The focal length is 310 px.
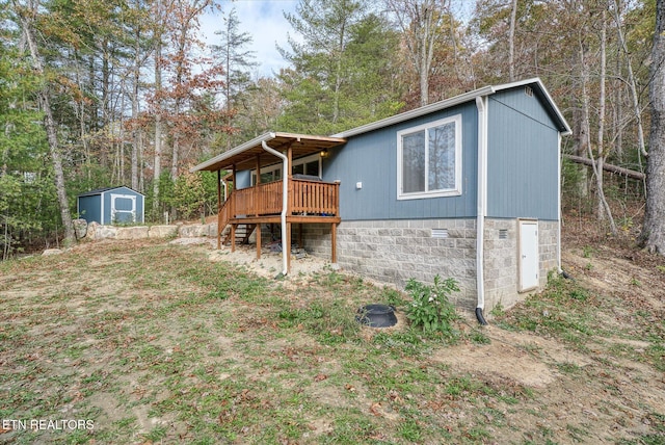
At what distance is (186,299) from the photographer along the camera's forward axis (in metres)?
5.95

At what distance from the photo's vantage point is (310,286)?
6.86 meters

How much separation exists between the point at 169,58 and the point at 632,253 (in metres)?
19.9

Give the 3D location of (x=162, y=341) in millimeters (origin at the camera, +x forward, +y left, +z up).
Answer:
(4145, 2283, -1599)

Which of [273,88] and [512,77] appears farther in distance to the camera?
[273,88]

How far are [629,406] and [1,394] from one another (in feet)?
20.2

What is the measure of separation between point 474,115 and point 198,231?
11.2 m

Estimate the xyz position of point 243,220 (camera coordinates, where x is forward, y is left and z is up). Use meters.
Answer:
(9.18, 2.64, 0.05)

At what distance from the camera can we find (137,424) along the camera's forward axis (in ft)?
8.30

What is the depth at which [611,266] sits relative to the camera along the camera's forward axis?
765 cm

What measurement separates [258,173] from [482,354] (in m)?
6.84

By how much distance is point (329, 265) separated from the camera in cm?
790

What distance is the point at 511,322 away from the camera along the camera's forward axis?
5.23 meters

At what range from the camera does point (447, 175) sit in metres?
5.76

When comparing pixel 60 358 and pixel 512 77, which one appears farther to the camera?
pixel 512 77

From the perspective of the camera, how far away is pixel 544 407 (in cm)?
301

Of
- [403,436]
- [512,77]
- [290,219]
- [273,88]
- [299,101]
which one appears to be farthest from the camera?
[273,88]

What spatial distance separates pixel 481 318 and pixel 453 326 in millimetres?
547

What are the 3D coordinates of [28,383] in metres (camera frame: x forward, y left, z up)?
(3.15, 3.10, -1.64)

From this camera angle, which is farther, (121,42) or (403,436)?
(121,42)

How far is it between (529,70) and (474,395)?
14.1 m

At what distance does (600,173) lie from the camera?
9.95m

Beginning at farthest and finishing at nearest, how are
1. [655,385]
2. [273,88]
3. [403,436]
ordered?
[273,88]
[655,385]
[403,436]
